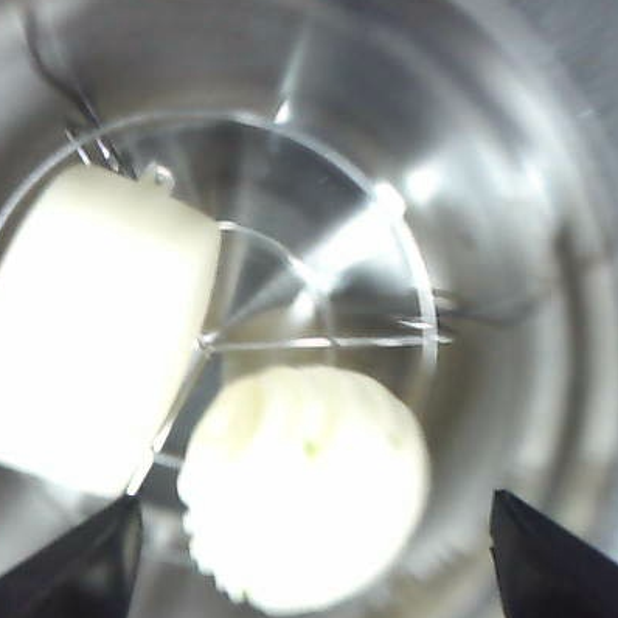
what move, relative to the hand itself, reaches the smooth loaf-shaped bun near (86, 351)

Left by 1.7 inches, up by 0.9 inches, forward by 0.7 inches

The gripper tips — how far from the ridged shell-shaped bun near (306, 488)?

~0.6 inches

